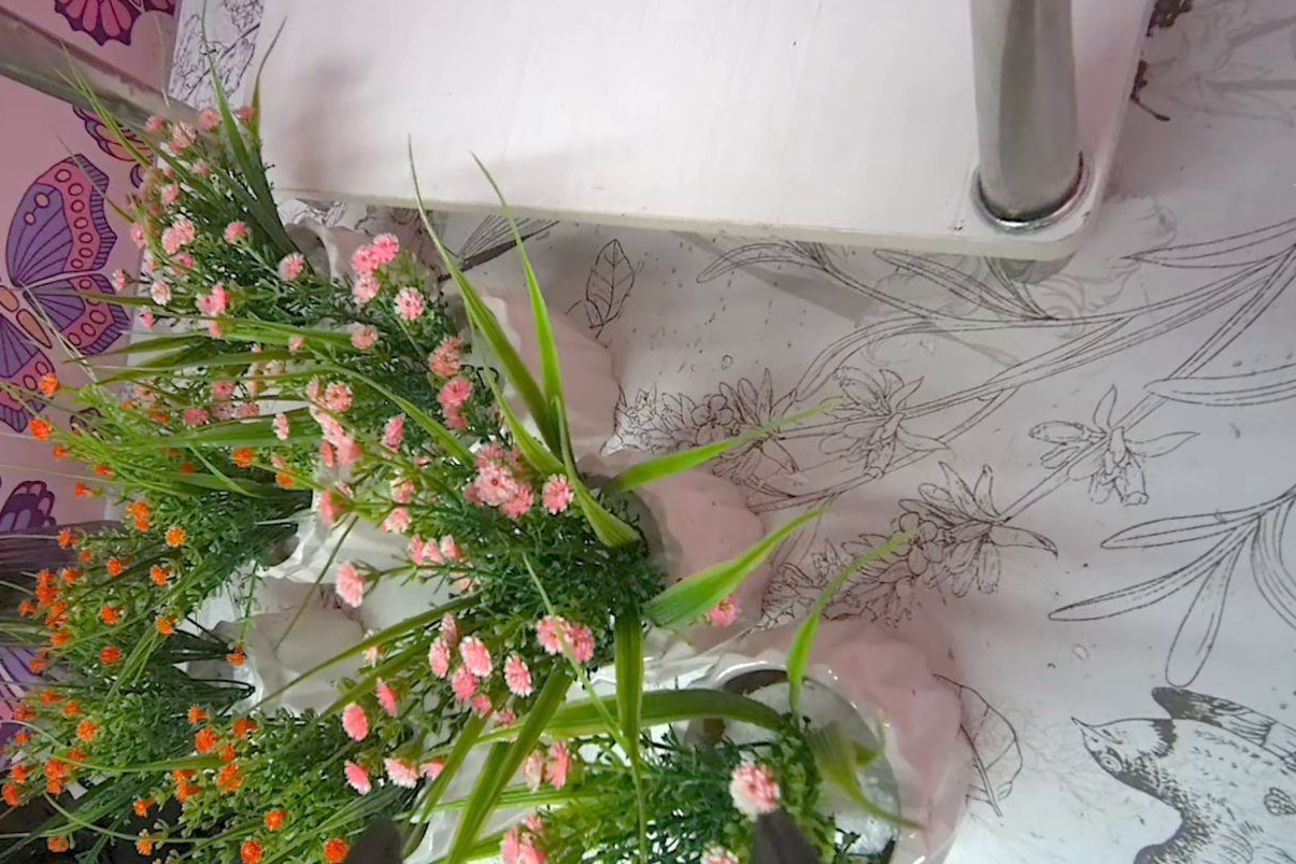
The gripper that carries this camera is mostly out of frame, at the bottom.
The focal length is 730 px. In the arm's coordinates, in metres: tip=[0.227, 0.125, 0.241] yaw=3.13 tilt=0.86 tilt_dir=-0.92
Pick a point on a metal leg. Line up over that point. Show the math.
Metal leg: pixel (1011, 113)
Spot straight below the gripper: (798, 747)
Gap right in the picture ≈ 0.051 m
Gap up in the picture ≈ 0.143 m
Picture right, in the arm's axes = (cos(yaw), sin(yaw)) = (cos(3.13), sin(3.13)) = (-1.000, 0.012)
Picture up, in the arm's axes = (-sin(yaw), cos(yaw)) = (-0.012, -1.000)
Move = gap right * picture right + gap up * picture up = 0.051 * (-1.000, 0.012) + 0.143 * (-0.012, -1.000) = (-0.053, -0.142) m
New position = tip + move = (0.227, 0.125) + (-0.053, -0.142) = (0.174, -0.017) m
Distance to move = sqrt((-0.053)^2 + (-0.142)^2) = 0.152 m
Lined up to begin with (within 0.02 m)? 0.152 >= 0.02, so no
